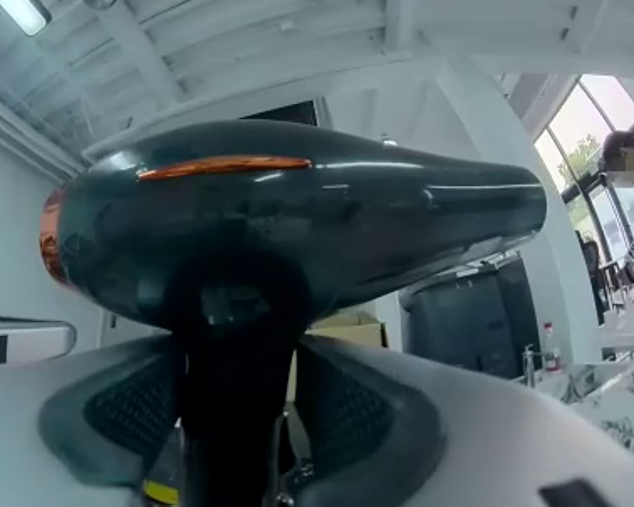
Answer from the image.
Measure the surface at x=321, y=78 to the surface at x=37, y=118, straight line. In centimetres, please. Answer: Approximately 259.2 centimetres.
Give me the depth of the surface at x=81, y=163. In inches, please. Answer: The depth is 63.4 inches.
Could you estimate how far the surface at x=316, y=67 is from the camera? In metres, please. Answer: About 1.497 metres.
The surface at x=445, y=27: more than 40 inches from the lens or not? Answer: yes
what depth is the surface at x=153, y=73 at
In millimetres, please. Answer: Around 1165 millimetres.
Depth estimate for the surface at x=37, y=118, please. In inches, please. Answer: Close to 45.9 inches.
